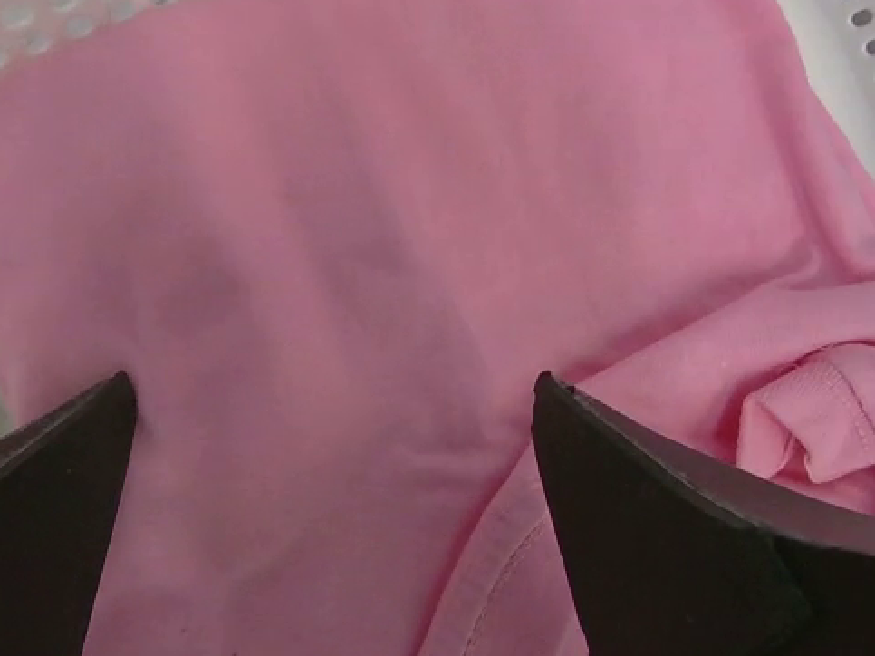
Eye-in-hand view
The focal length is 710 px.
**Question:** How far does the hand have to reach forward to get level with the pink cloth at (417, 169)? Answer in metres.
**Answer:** about 0.056 metres

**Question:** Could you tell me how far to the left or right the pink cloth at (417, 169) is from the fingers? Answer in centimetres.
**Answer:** right: 2.2 centimetres

